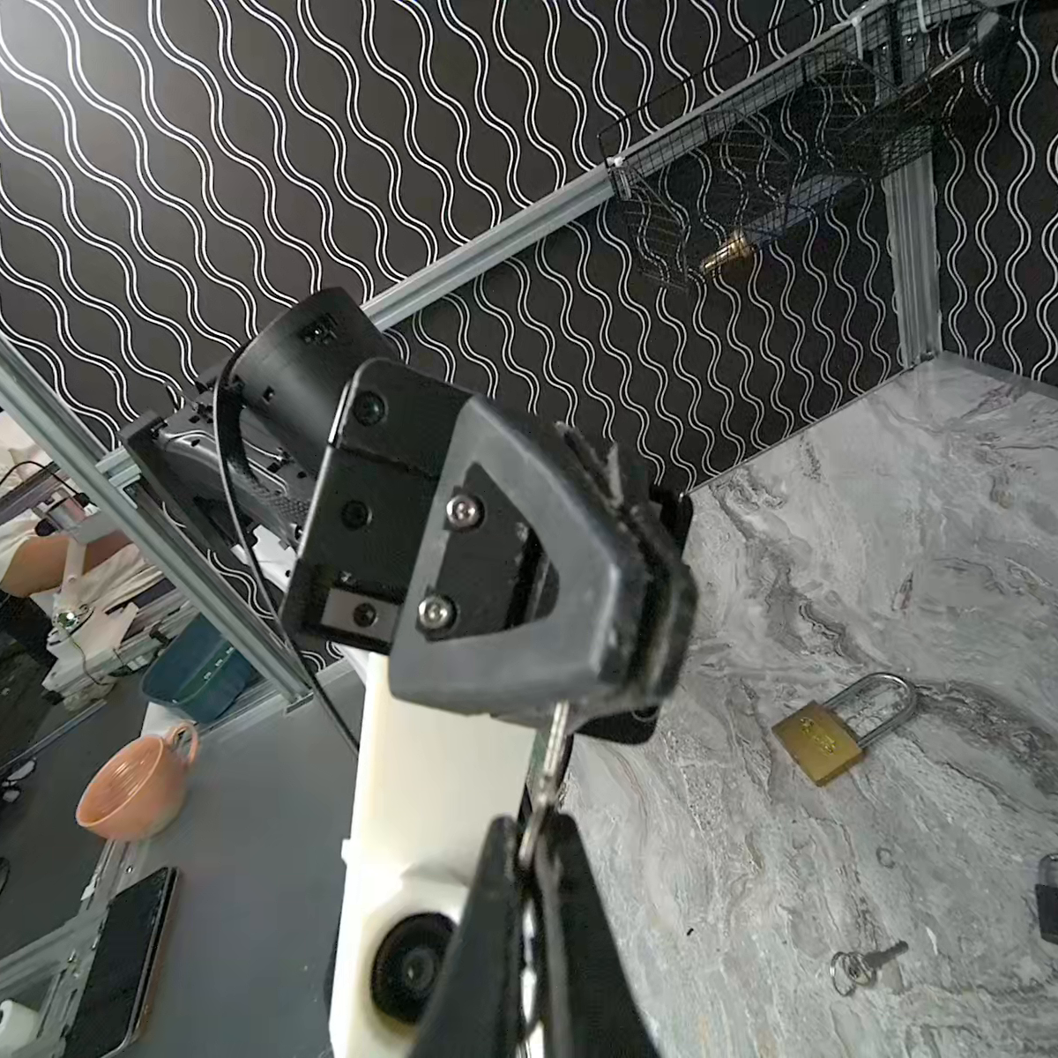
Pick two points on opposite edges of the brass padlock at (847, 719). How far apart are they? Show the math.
True size: about 12.1 cm
Edges: (794, 760), (903, 678)
Apparent size = sqrt((903 - 794)^2 + (760 - 678)^2) = 136 px
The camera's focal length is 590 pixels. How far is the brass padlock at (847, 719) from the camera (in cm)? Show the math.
Depth = focal length * true size / apparent size = 590 * 12.1 / 136 = 52.5 cm
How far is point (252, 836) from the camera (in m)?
0.692
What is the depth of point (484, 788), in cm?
15.3
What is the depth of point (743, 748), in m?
0.531
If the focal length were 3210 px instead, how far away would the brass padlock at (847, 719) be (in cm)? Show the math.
Depth = focal length * true size / apparent size = 3210 * 12.1 / 136 = 285.6 cm
